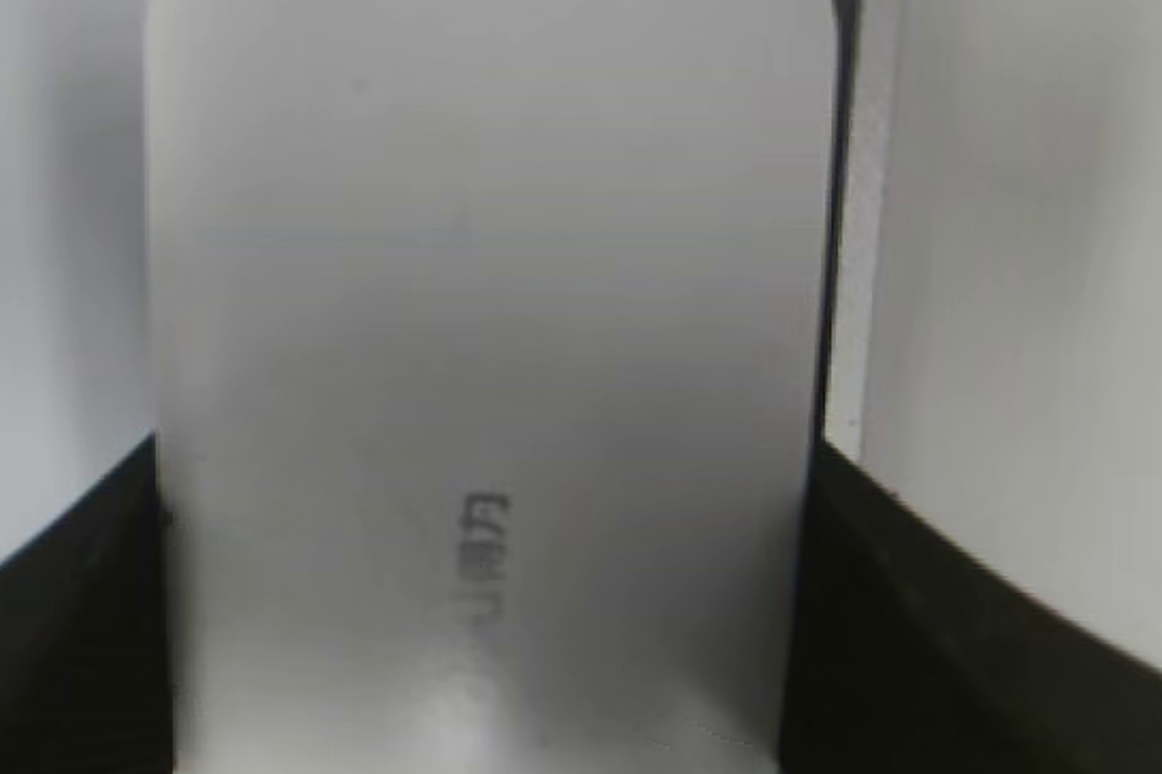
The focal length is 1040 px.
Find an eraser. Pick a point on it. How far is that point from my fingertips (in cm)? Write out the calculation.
Where the fingertips would meet: at (474, 487), depth: about 12.1 cm
Eraser: at (491, 284), depth: about 9.2 cm
Ahead = object depth - fingertip depth = 9.2 - 12.1 = -2.9 cm
Right of the fingertips: about 0.2 cm
Down from the fingertips: about -2.4 cm
Distance = sqrt(ahead^2 + right^2 + down^2) = sqrt((-2.9)^2 + 0.2^2 + (-2.4)^2) = 3.8 cm
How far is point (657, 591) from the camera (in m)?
0.097
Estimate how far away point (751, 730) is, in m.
0.101
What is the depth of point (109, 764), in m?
0.084
